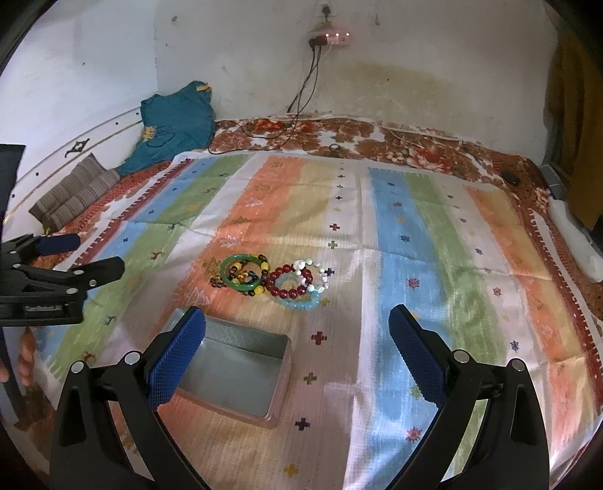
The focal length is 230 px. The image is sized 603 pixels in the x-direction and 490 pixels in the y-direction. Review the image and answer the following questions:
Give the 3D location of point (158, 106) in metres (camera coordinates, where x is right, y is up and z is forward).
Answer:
(-0.723, 0.706, 0.849)

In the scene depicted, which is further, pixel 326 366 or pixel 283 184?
pixel 283 184

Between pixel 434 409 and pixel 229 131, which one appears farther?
pixel 229 131

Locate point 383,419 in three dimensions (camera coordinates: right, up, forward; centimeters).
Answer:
(9.1, -18.9, 18.9)

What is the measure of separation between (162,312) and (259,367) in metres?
0.171

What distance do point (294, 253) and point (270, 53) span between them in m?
0.929

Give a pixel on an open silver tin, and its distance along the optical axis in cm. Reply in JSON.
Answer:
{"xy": [237, 373], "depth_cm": 23.6}

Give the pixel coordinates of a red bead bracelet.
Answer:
(290, 282)

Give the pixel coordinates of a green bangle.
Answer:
(241, 272)

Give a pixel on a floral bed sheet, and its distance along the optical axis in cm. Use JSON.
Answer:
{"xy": [414, 147], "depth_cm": 74.1}

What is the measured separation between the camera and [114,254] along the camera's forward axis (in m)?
0.385

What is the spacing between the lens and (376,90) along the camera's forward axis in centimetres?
76.5

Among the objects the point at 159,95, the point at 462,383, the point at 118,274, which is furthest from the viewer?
the point at 159,95

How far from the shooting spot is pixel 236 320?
300 millimetres

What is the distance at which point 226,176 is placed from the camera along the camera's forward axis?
61.3 centimetres

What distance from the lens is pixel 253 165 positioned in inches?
25.68

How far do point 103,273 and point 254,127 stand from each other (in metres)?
0.957

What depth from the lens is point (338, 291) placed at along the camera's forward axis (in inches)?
13.07

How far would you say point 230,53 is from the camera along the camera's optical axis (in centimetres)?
76.4

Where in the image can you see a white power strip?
[576,241]

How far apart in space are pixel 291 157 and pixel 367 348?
24.18 inches

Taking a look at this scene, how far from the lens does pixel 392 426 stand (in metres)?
0.182
